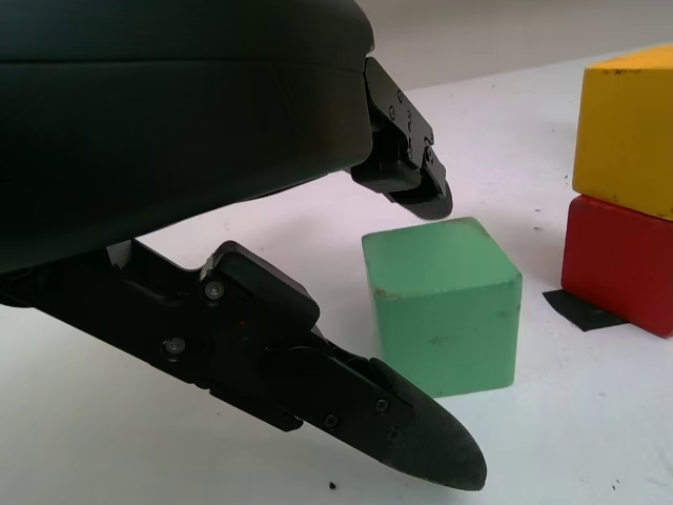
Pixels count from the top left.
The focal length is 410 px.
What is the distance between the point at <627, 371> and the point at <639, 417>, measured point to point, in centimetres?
2.1 centimetres

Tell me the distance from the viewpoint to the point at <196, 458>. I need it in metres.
0.166 metres

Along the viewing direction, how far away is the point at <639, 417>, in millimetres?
152 millimetres

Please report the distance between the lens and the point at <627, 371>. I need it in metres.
0.168 metres

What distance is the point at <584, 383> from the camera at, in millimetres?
167 millimetres

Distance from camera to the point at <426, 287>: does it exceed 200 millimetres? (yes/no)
no

